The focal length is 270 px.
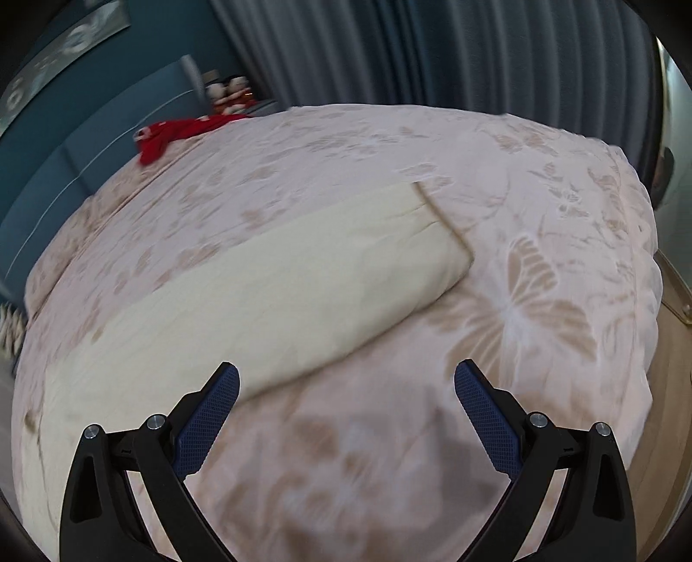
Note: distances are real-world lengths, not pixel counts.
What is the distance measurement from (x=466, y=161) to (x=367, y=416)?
322mm

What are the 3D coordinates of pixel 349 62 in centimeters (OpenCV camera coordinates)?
(0.7, -105.9, 91.3)

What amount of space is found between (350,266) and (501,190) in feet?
0.618

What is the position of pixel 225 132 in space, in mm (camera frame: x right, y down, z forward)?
(-539, -702, 945)

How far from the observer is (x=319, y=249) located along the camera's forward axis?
0.257m

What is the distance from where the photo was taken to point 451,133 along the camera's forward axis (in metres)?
0.366

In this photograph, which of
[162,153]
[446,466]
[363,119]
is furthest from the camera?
[162,153]

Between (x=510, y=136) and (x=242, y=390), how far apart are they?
0.497 m

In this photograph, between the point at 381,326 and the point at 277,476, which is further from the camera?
the point at 381,326

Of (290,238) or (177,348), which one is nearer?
(177,348)

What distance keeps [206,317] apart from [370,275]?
166 millimetres

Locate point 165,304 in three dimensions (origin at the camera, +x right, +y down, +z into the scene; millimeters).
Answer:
(-225, 16, 278)

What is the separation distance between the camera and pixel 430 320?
0.178 m

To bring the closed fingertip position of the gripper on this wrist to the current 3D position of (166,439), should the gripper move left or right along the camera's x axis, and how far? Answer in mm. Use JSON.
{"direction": "left", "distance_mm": 56}

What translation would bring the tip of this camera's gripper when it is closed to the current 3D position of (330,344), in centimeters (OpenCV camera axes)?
(-1.3, 0.1, 5.8)

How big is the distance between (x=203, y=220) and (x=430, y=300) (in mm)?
386

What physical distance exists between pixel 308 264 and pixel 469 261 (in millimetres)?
142

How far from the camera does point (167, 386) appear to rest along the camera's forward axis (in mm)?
200

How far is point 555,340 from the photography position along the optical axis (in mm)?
140

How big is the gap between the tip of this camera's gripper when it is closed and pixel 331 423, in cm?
5.1

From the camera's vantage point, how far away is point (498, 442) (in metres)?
0.068

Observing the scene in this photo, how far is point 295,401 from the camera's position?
0.166 m

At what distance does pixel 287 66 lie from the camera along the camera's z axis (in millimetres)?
1111

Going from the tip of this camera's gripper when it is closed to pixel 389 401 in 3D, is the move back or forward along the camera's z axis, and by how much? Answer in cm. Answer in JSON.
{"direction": "forward", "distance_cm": 2.2}

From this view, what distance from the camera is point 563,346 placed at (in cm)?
13.5

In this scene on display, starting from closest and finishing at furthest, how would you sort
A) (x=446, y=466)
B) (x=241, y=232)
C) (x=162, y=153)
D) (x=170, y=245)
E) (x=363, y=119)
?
1. (x=446, y=466)
2. (x=241, y=232)
3. (x=170, y=245)
4. (x=363, y=119)
5. (x=162, y=153)

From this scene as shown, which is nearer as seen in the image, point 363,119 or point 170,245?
point 170,245
